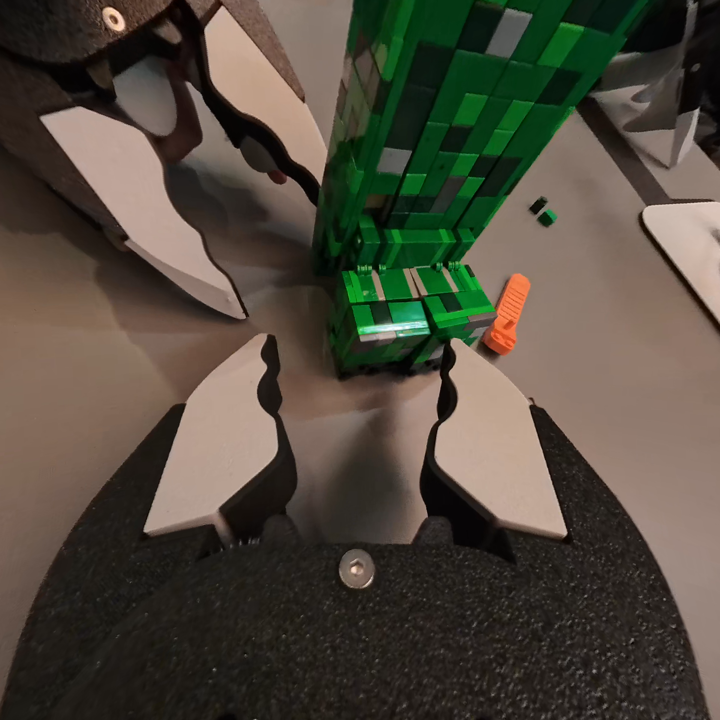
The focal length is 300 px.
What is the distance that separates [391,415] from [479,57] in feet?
0.45

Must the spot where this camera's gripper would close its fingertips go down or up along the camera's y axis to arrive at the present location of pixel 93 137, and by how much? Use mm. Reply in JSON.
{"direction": "up", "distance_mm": 69}

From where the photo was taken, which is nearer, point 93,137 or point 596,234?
point 93,137

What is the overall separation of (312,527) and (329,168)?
15.4 cm

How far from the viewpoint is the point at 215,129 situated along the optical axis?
0.21 m

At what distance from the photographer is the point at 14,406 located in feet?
0.41

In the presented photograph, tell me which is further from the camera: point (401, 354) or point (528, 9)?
point (401, 354)

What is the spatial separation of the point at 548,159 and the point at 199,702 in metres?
0.41

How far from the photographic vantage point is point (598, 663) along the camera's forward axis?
4.0 centimetres

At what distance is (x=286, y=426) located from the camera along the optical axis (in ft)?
0.48

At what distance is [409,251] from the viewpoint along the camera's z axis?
0.13 meters

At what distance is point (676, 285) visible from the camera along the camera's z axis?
0.27 m

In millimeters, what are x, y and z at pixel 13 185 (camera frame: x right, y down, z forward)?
(-185, -93, 161)

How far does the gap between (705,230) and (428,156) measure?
1.283 feet

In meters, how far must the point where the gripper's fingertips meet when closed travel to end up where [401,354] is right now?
0.02

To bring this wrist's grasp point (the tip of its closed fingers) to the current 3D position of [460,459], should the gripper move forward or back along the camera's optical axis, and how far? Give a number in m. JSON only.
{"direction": "back", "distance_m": 0.071}

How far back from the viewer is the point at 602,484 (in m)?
0.07

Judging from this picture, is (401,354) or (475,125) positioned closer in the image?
(475,125)

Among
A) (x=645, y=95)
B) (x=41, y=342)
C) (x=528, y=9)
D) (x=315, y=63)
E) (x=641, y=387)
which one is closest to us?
(x=528, y=9)

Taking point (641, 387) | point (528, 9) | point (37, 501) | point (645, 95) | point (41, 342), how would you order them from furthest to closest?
point (645, 95)
point (641, 387)
point (41, 342)
point (37, 501)
point (528, 9)

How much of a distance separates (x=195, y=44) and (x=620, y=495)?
305mm

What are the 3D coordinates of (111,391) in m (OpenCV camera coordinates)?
(-0.111, 0.014, 0.136)

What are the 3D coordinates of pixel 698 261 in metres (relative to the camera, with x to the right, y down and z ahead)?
(0.315, -0.092, 0.281)

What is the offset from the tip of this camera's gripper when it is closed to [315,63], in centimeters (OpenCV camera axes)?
(-4.0, -25.3, 12.4)

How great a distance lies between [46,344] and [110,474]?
68mm

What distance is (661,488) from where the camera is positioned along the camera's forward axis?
183mm

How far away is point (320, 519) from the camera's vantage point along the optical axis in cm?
13.6
